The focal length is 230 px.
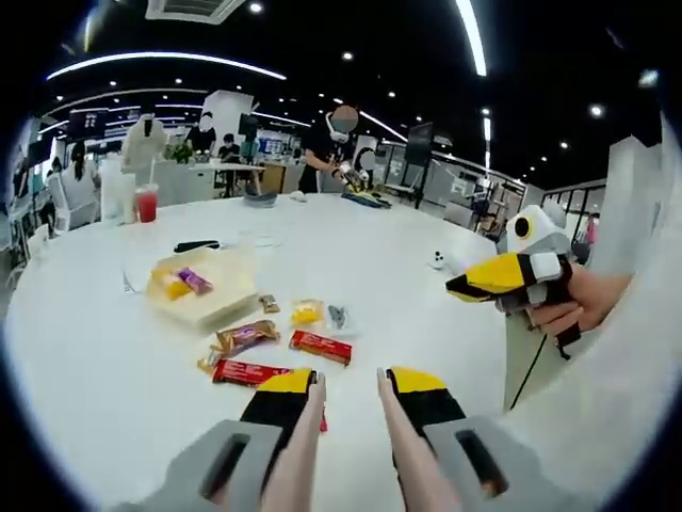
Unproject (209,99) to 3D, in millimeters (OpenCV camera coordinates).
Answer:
(-3381, -4016, 3582)

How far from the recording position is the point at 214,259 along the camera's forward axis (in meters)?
0.397

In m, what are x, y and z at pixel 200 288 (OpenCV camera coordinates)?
(-0.247, 0.041, 0.319)

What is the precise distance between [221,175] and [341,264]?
152.11 inches

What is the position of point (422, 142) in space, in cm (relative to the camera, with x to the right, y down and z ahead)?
(65.5, -106.8, 168.7)

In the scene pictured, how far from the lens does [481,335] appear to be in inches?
15.26

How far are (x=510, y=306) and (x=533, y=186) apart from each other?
692.4cm

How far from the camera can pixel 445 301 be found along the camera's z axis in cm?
49.1

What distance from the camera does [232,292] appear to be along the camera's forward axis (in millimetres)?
343

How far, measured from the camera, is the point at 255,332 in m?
0.269

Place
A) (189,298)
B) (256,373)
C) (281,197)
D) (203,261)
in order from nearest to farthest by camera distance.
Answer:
1. (256,373)
2. (189,298)
3. (203,261)
4. (281,197)

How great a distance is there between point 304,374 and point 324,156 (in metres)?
1.621

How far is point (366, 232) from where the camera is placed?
85.6cm

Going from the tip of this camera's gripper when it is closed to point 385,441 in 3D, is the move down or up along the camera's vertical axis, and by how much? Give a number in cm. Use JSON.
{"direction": "down", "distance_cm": 13.8}

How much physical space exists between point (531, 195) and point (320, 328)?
6.828 meters

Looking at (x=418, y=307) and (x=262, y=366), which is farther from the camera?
(x=418, y=307)

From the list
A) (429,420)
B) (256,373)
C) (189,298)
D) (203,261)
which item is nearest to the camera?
(429,420)

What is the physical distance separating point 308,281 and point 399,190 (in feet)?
5.646

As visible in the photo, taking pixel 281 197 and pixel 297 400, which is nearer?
pixel 297 400

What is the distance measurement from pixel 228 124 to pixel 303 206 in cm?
505.3

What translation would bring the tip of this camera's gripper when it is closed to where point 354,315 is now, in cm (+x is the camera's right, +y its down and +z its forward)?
(1.4, 3.7, 25.8)

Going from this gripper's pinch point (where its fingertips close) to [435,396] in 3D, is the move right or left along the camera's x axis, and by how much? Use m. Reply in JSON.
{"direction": "right", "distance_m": 0.036}

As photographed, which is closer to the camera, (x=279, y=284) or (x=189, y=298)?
(x=189, y=298)

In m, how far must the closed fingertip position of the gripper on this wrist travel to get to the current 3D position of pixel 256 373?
0.157

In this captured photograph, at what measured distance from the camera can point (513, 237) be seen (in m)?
0.211

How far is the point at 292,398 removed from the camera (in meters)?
0.076

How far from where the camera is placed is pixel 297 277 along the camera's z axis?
45.1 cm
